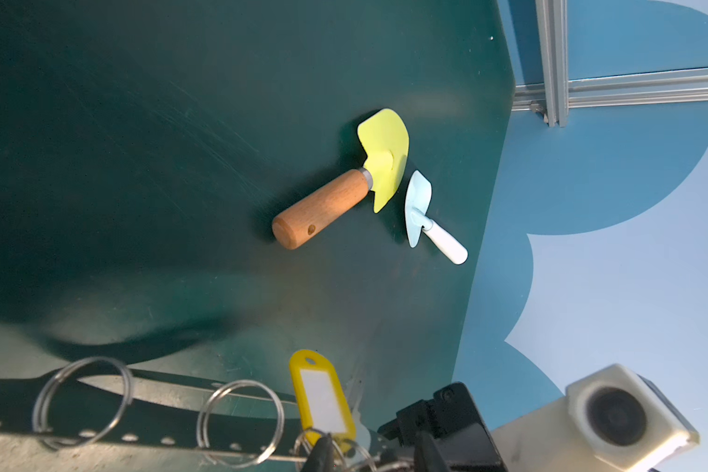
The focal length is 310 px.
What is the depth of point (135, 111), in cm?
13.2
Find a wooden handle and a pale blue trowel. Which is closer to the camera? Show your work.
Wooden handle: at (298, 223), depth ≈ 19.4 cm
Pale blue trowel: at (419, 223), depth ≈ 35.8 cm
Comparison: 19.4 < 35.8
Closer to the camera: wooden handle
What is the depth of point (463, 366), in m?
0.673
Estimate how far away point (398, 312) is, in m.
0.376
